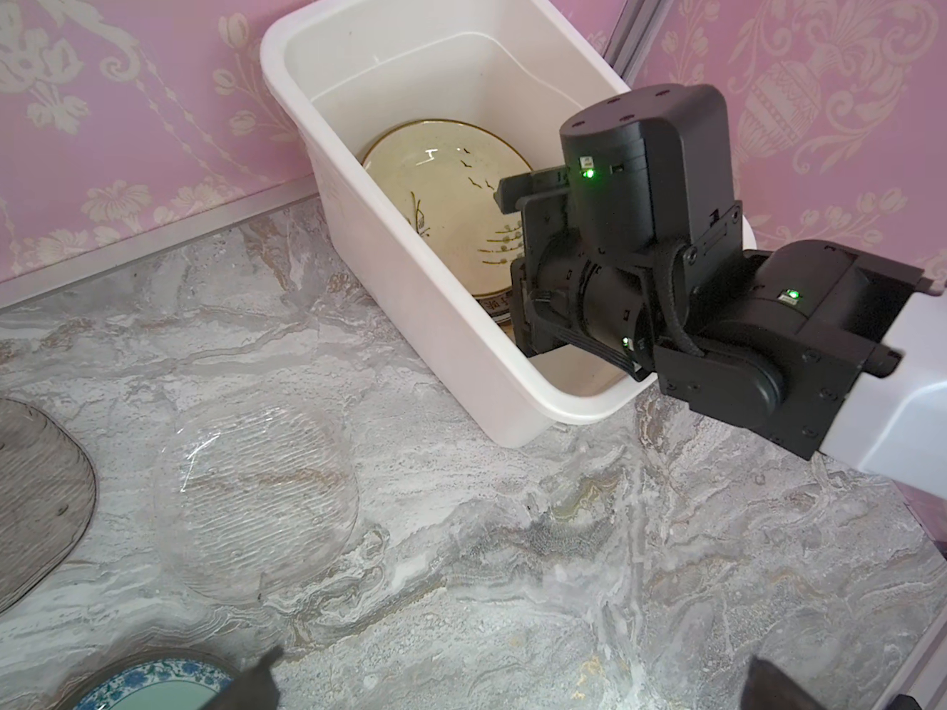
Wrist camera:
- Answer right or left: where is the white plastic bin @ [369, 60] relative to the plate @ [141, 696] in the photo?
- Right
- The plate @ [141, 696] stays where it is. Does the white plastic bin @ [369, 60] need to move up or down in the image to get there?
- Down
